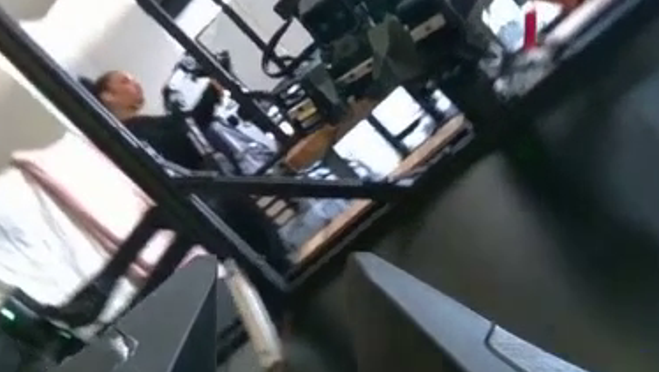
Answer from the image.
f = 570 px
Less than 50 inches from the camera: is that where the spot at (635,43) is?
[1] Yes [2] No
1
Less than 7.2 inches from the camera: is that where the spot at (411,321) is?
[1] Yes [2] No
1
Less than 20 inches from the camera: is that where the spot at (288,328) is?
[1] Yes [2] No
2
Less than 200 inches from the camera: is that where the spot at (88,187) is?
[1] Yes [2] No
1
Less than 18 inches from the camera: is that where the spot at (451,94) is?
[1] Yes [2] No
2
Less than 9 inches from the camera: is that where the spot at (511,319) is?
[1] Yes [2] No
2
